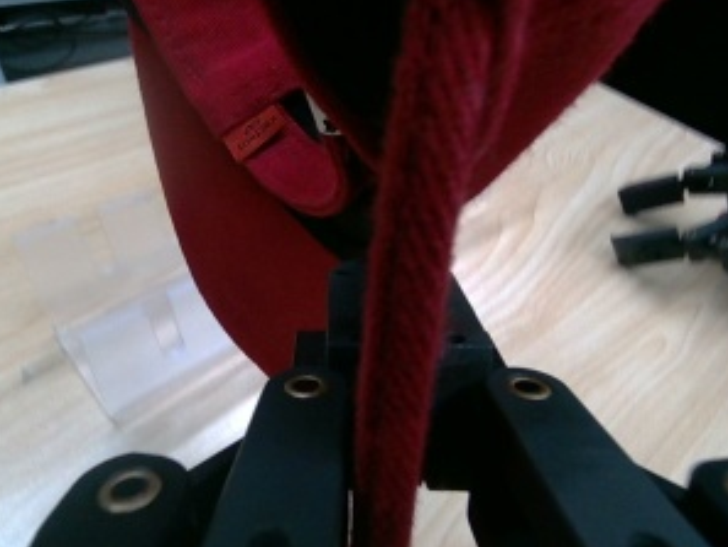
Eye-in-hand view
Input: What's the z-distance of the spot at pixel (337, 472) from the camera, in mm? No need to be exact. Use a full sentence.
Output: The estimated depth of the spot at pixel (337, 472) from the camera is 61 millimetres.
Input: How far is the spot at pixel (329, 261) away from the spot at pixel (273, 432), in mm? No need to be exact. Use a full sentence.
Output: The distance separating the spot at pixel (329, 261) and the spot at pixel (273, 432) is roughly 112 millimetres.
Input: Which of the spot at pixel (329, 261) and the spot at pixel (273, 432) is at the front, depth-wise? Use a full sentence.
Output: Comparing the spot at pixel (329, 261) with the spot at pixel (273, 432), the nearer to the camera is the spot at pixel (273, 432).
